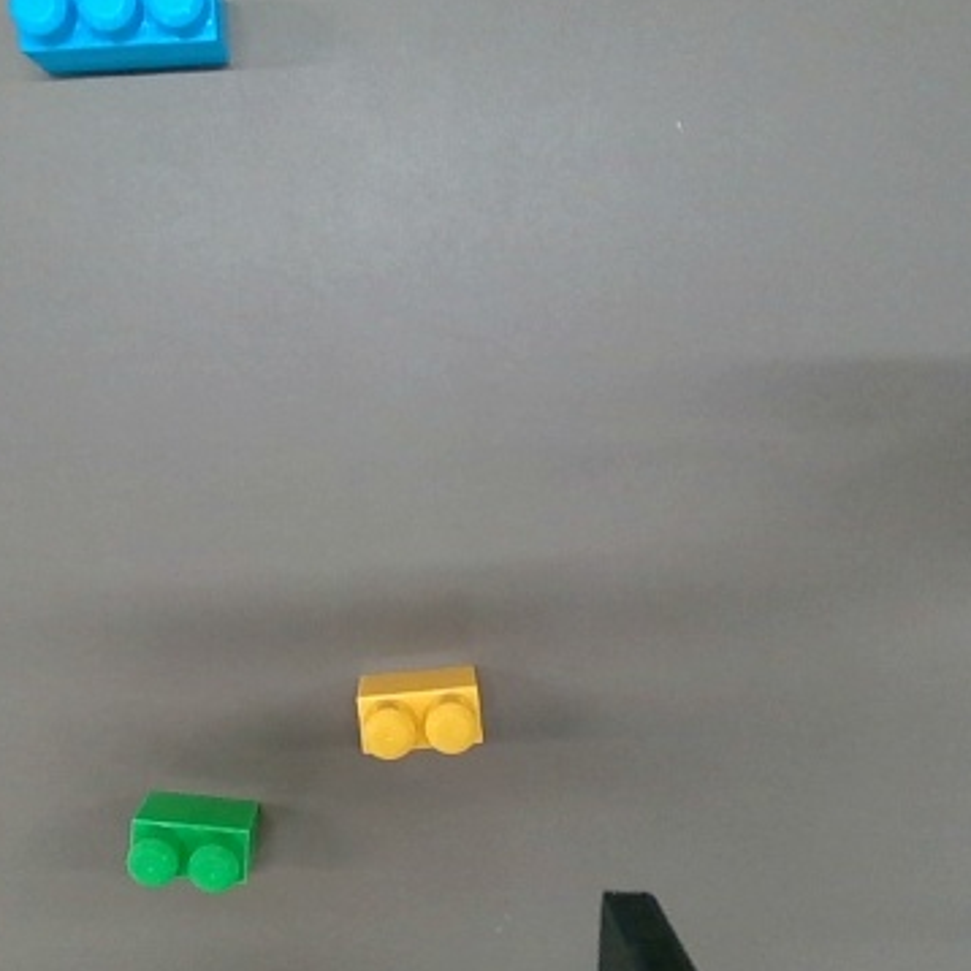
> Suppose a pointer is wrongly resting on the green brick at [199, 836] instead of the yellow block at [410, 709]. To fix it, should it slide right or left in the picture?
Right
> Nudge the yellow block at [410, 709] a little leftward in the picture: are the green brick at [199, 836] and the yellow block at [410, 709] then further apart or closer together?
Closer together
